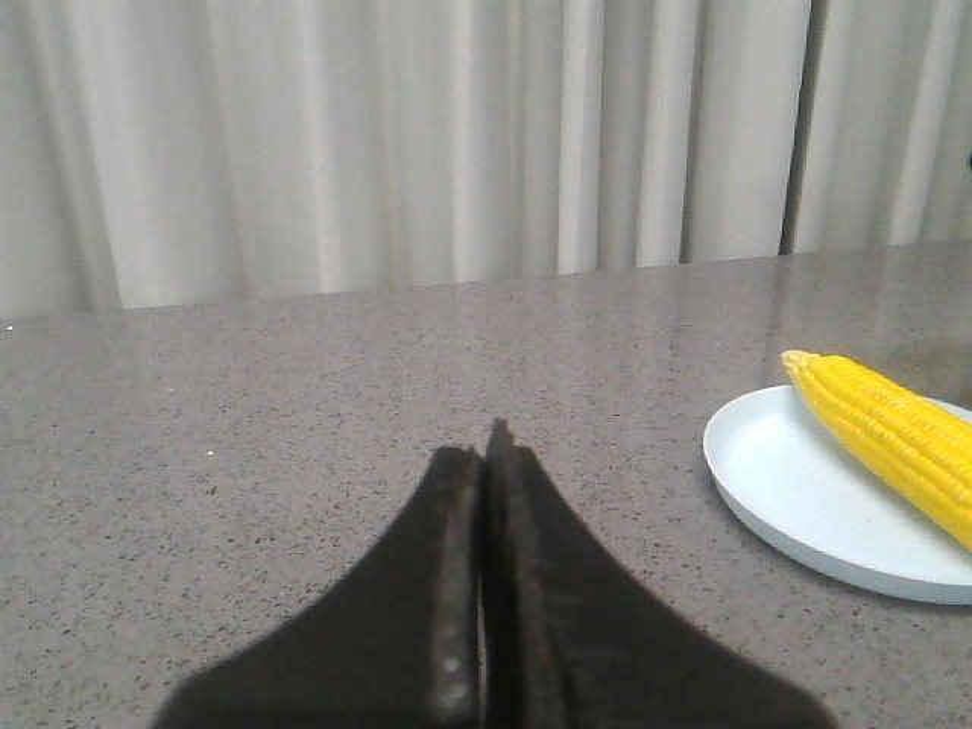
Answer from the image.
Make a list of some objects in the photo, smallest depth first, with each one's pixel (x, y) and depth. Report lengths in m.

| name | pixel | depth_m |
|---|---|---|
| yellow corn cob | [915, 445] | 0.373 |
| white plate | [772, 462] | 0.434 |
| white curtain | [154, 152] | 0.652 |

